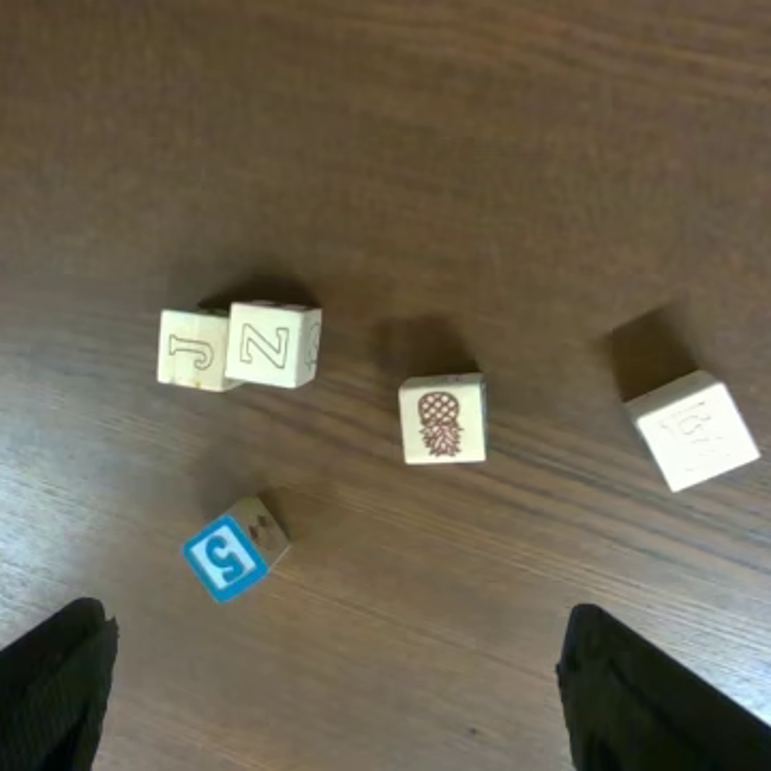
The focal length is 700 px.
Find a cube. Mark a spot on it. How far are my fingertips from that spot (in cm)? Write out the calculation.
Where the fingertips would meet: pixel (330, 638), depth ≈ 9.5 cm
Cube: pixel (688, 418), depth ≈ 23.6 cm
Forward = object depth - fingertip depth = 23.6 - 9.5 = 14.1 cm
Right of the fingertips ≈ 12.2 cm
Down from the fingertips ≈ -2.3 cm
Straight-line distance = √(forward² + right² + down²) = √(14.1² + 12.2² + (-2.3)²) = 18.8 cm
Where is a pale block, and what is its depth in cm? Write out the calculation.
Position in the image: (275, 330)
Opposite edges: (230, 341), (317, 348)
Apparent size = √((317 - 230)² + (348 - 341)²) = 87 px
True size ≈ 3.5 cm
Distance = focal length × true size / apparent size = 700 × 3.5 / 87 = 28.2 cm
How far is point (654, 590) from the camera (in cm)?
27.8
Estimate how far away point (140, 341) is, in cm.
31.9
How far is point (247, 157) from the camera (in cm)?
29.4
